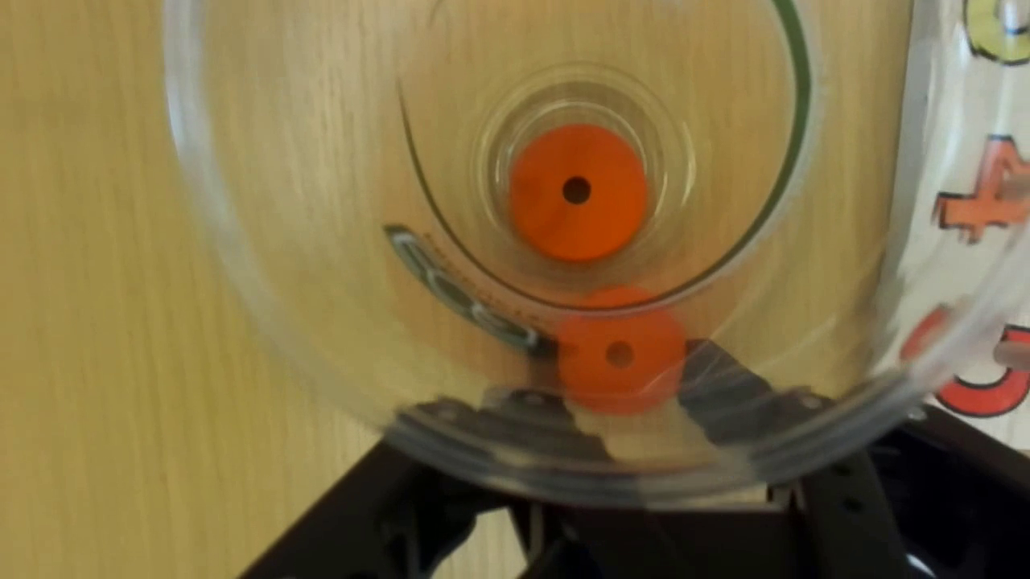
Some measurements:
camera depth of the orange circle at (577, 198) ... 6.1 inches.
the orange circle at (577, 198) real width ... 1.4 inches.
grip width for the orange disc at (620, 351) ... 1.4 inches.
